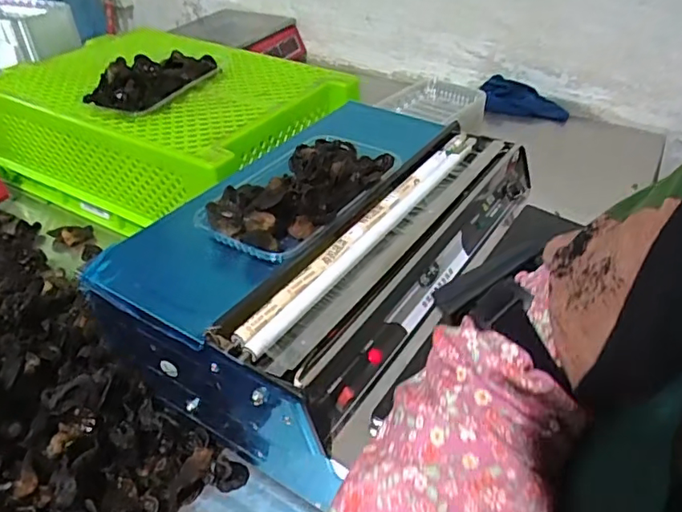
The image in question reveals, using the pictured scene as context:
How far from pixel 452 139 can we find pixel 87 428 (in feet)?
1.803

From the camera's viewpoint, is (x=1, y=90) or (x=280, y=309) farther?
(x=1, y=90)

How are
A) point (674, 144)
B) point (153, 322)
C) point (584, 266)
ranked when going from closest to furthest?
point (584, 266) < point (153, 322) < point (674, 144)

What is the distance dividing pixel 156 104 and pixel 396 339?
513 millimetres

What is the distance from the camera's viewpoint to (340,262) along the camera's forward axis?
541 mm

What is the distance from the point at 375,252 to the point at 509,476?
1.059 feet

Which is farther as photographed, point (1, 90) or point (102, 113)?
point (1, 90)

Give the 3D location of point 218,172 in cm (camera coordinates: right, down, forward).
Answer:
(-15.4, -10.4, 69.5)

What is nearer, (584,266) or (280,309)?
(584,266)

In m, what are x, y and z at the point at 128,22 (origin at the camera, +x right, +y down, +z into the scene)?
(-0.646, -0.712, 1.684)

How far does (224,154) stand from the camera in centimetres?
72.0

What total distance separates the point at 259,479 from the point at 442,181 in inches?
15.39

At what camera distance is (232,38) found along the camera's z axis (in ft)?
5.477

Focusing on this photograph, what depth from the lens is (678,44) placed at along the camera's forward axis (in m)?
1.100

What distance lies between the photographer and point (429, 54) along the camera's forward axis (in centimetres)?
141.2

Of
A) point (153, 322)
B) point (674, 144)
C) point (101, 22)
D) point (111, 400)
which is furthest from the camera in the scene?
point (101, 22)

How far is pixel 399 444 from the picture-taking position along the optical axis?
0.292 meters

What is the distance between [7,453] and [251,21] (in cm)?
139.7

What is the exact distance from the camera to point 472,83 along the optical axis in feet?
4.632

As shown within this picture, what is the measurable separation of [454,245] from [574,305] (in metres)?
0.361

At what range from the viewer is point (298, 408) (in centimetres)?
43.1

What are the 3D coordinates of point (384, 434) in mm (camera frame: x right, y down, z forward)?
(25, 102, 316)

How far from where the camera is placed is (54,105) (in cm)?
83.4
